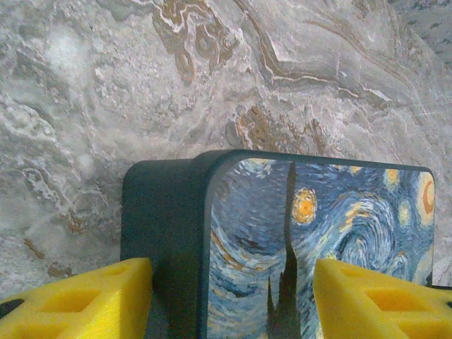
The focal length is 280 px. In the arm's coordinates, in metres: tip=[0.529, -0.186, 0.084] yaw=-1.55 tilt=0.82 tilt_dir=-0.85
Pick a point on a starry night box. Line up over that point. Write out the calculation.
Starry night box: pixel (318, 212)
Going straight down, the gripper lands at: (233, 274)
Offset right in the picture ≈ 0.025 m
Offset up in the picture ≈ 0.019 m
Picture right, in the arm's axes = (cos(yaw), sin(yaw)) = (cos(-1.55), sin(-1.55)) = (0.021, -1.000)
Picture up, in the arm's axes = (-sin(yaw), cos(yaw)) = (1.000, 0.021)
Move = offset right * picture right + offset up * picture up = 0.025 * (0.021, -1.000) + 0.019 * (1.000, 0.021) = (0.020, -0.025) m
Target = tip + move = (0.529, -0.186) + (0.020, -0.025) = (0.549, -0.211) m
Length of the move = sqrt(0.020^2 + (-0.025)^2) = 0.032 m
Already lined up (within 0.02 m)? 0.032 >= 0.02, so no
